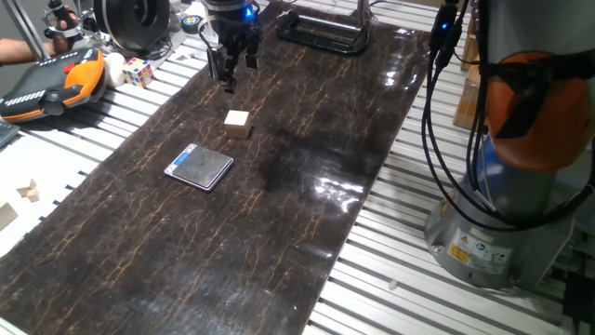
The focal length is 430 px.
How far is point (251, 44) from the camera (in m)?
0.806
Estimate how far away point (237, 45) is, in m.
0.761
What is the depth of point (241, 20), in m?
0.720
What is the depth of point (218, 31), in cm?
73.3
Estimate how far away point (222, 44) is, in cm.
74.9
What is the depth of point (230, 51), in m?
0.761
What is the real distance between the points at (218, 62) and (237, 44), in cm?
5.3
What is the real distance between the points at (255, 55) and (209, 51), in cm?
13.2
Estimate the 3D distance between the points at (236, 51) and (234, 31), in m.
0.046
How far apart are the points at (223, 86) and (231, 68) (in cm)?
4.0
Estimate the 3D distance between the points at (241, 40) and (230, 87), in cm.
8.7
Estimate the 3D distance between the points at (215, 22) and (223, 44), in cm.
3.9
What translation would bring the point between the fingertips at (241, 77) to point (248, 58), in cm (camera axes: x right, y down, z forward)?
1.3, -4.2, 1.3
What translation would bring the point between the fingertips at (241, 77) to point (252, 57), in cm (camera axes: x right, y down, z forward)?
2.1, -4.2, 0.7
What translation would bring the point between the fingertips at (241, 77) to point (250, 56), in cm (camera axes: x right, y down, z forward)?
1.8, -4.4, 0.7
